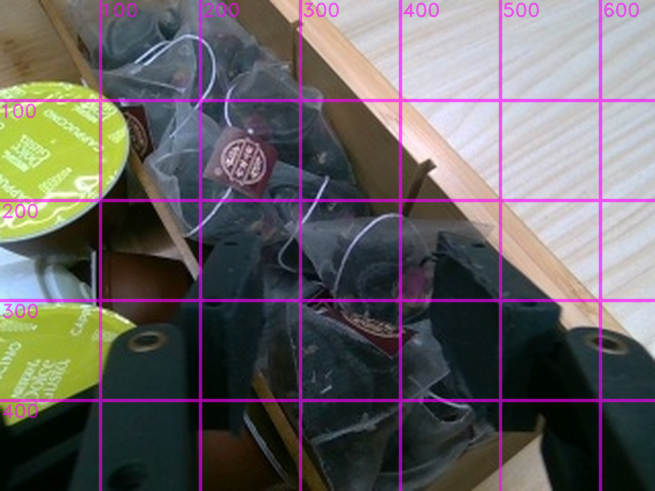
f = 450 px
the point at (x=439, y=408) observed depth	0.120 metres
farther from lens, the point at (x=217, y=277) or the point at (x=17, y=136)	the point at (x=17, y=136)
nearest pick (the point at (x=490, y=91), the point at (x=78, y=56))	the point at (x=78, y=56)
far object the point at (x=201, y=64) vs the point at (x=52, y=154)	the point at (x=201, y=64)
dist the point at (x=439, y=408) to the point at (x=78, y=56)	0.156 metres
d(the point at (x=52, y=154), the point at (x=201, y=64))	0.068 metres
